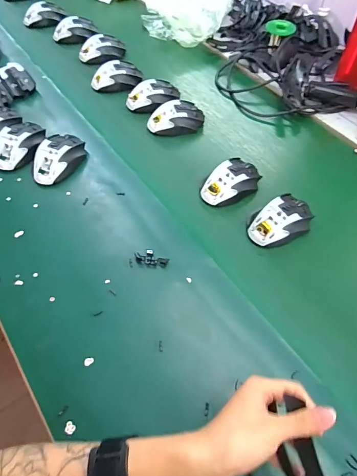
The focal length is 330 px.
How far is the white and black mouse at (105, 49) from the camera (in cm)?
83.0
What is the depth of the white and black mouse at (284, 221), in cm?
54.6
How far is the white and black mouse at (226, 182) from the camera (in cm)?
59.2
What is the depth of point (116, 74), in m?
0.742
